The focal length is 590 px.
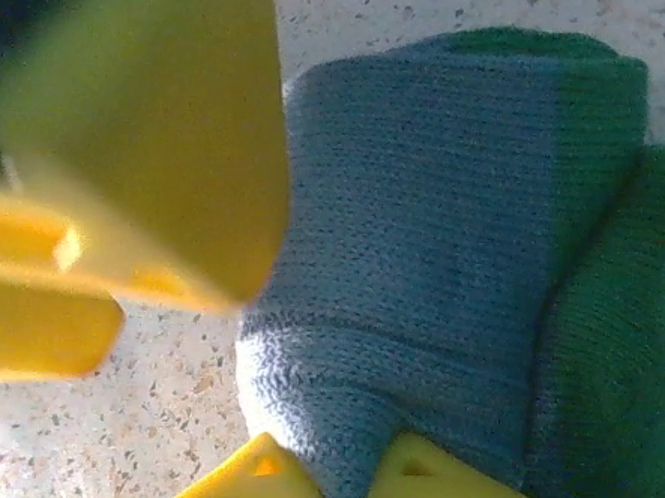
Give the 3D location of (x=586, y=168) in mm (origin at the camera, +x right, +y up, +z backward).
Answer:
(39, 12, -90)

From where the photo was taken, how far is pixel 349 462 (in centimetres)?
7.6

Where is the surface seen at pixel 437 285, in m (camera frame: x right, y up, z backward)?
(0.016, -0.005, -0.087)

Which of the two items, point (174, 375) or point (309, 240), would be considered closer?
point (309, 240)

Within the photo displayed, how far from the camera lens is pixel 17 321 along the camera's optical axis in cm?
10.5

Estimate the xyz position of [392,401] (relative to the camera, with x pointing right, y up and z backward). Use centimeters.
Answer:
(0.9, -2.2, -8.4)

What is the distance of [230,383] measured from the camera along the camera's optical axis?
0.149m

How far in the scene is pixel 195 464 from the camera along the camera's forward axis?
0.476 ft

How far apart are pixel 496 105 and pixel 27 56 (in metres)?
0.073

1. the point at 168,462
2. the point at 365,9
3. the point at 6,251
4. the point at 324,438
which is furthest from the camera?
the point at 365,9

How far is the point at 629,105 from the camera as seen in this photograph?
94mm

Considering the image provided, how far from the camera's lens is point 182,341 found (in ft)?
0.539

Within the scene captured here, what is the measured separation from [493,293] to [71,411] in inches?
5.60

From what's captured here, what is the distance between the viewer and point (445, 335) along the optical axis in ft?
0.282

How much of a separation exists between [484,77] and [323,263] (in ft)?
0.125

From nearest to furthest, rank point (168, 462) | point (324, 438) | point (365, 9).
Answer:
point (324, 438)
point (168, 462)
point (365, 9)

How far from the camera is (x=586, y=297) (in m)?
0.091

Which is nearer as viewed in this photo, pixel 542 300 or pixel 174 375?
pixel 542 300

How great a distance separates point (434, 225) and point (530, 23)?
0.083 meters

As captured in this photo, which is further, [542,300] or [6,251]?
[542,300]

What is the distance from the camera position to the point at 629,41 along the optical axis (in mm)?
128

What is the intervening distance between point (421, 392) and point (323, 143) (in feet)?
0.137

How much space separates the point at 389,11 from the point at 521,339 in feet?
0.391
